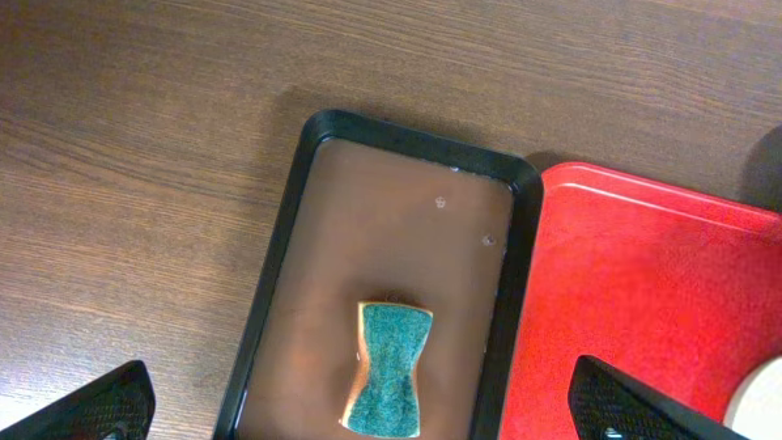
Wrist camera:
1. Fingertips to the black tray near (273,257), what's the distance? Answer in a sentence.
It's 22.9 centimeters.
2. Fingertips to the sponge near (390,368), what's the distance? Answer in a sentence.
It's 21.3 centimeters.
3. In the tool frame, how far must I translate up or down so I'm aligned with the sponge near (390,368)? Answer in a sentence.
The up/down move of the end effector in its own frame that lines it up with the sponge near (390,368) is 14.5 centimeters down.
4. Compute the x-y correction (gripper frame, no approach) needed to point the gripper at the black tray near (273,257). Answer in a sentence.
The gripper should go 6.7 centimeters left and 8.3 centimeters down.
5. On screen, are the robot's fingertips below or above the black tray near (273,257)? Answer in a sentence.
The robot's fingertips appear below the black tray near (273,257) in the camera image.
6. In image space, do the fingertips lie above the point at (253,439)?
Yes.
